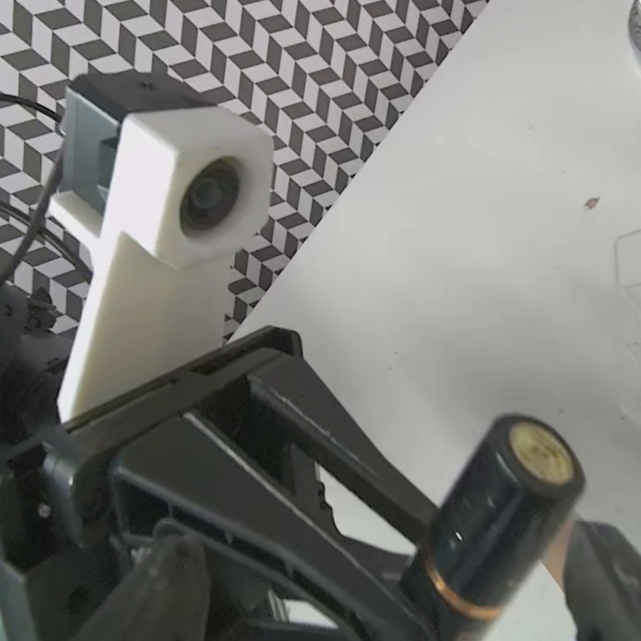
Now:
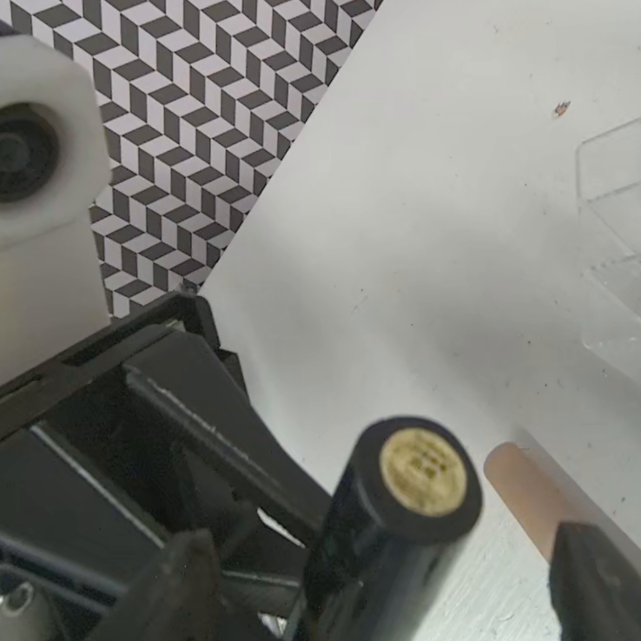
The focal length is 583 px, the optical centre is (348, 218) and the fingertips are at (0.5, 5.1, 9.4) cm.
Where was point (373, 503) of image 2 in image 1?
[509, 467]
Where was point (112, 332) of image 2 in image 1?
[225, 352]
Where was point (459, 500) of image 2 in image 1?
[570, 477]
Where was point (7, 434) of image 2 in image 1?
[165, 418]
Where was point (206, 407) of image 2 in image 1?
[319, 416]
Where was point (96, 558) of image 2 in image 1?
[246, 518]
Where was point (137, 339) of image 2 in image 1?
[253, 358]
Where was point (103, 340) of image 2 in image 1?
[220, 357]
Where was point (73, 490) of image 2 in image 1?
[224, 464]
